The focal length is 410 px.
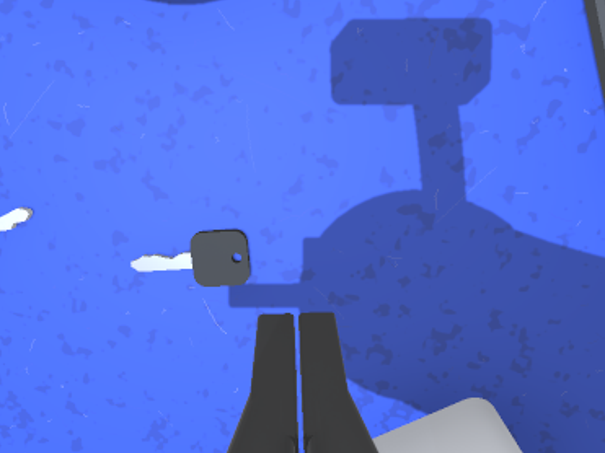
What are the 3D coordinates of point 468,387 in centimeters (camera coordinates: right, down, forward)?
(6.9, 6.6, 17.8)

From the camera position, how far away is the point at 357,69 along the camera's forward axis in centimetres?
14.4

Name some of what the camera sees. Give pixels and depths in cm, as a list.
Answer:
- key [207, 258]: 16.2 cm

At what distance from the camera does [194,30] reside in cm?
14.1

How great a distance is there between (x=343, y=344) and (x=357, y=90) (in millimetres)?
102

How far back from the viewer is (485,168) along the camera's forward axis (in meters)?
0.153

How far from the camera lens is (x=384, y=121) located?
0.149 m

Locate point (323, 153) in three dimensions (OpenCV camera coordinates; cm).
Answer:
(0.8, -2.8, 15.2)

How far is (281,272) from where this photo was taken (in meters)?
0.166

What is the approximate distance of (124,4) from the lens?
139 mm

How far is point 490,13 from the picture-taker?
138 millimetres

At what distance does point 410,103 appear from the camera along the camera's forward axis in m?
0.147
